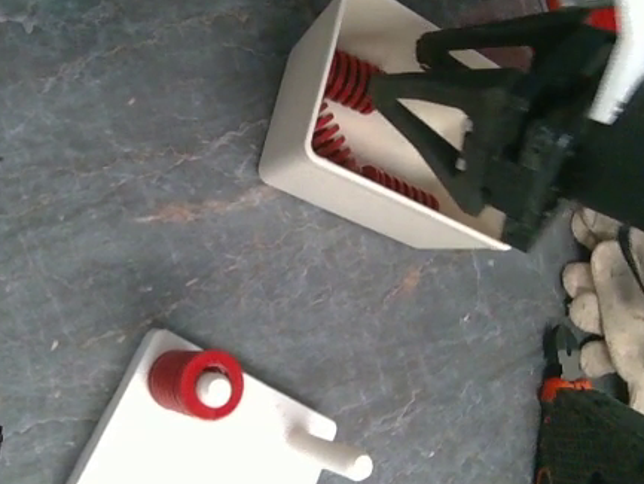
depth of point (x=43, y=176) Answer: roughly 28.5 cm
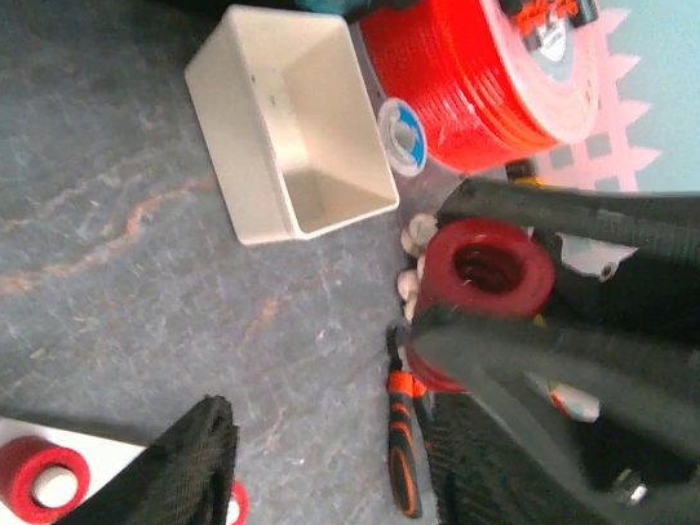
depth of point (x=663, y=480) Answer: roughly 11.5 cm
